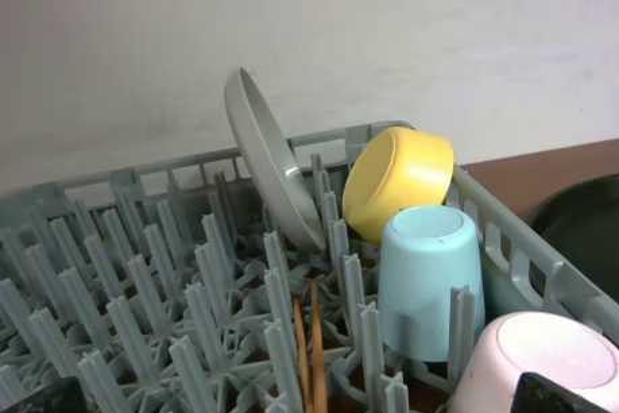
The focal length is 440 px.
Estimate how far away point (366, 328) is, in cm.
24.7
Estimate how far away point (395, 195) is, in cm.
35.9
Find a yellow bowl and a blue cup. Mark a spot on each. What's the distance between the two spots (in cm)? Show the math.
Yellow bowl: pixel (399, 177), depth ≈ 35.8 cm
Blue cup: pixel (429, 250), depth ≈ 25.7 cm
Gap in the image plane ≈ 5.8 cm
Depth gap = 35.8 − 25.7 = 10.1 cm
Total distance = √(gap in the image plane² + depth gap²) = √(5.8² + 10.1²) = 11.6 cm
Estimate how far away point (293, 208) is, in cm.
33.9
